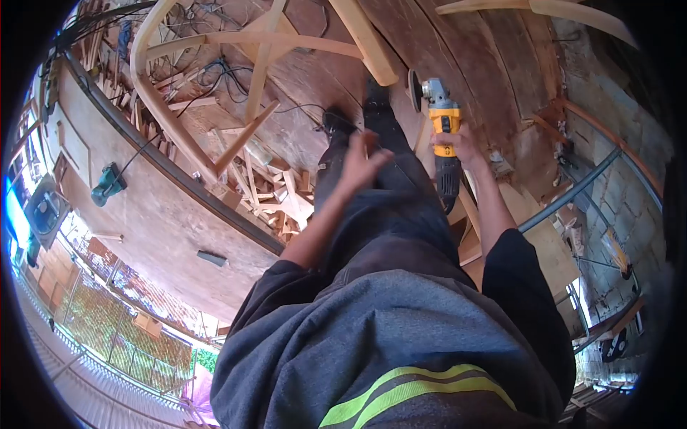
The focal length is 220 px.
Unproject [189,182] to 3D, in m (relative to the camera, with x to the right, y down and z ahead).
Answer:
(-0.459, -0.085, 0.522)

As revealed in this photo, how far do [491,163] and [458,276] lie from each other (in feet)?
4.729

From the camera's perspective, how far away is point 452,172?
427mm

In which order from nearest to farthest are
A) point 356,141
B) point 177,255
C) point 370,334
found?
point 370,334
point 356,141
point 177,255

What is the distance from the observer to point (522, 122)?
43.84 inches

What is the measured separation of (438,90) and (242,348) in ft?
1.641

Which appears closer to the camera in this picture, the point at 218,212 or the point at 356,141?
the point at 356,141

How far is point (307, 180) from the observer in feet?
4.539

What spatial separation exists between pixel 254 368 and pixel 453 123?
0.488 metres

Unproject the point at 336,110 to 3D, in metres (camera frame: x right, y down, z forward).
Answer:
(-0.045, -0.530, 1.073)

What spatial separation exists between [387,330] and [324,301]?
0.060 metres

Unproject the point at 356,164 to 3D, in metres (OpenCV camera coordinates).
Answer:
(0.022, -0.096, 0.443)

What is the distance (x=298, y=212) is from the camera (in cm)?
142.2

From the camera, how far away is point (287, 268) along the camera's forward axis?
38.3 centimetres

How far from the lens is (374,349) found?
155mm

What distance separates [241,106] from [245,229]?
79.0cm

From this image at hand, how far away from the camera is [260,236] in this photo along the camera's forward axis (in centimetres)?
68.5

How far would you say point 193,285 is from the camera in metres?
0.919

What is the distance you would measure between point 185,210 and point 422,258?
662 millimetres

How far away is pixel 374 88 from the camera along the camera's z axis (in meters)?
0.977

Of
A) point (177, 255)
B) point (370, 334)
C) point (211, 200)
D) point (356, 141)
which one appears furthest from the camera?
point (177, 255)

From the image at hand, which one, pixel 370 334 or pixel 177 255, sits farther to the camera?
pixel 177 255
